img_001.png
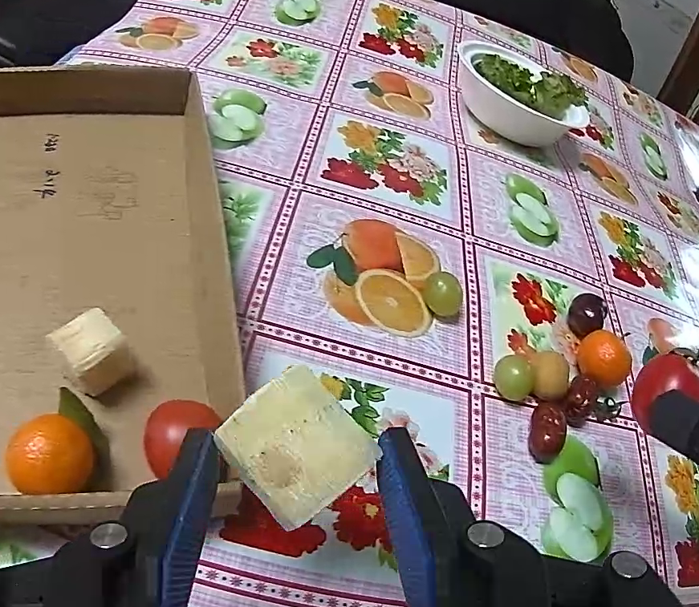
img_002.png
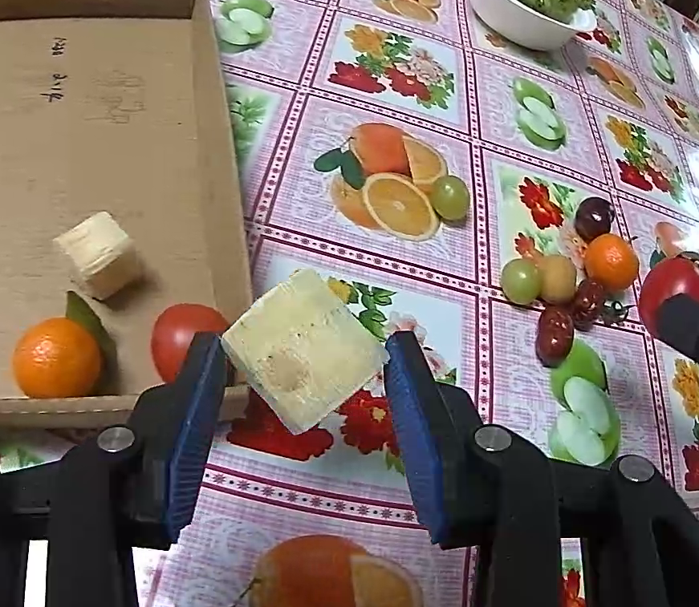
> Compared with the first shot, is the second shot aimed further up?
No.
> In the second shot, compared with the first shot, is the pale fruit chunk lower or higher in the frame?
Higher.
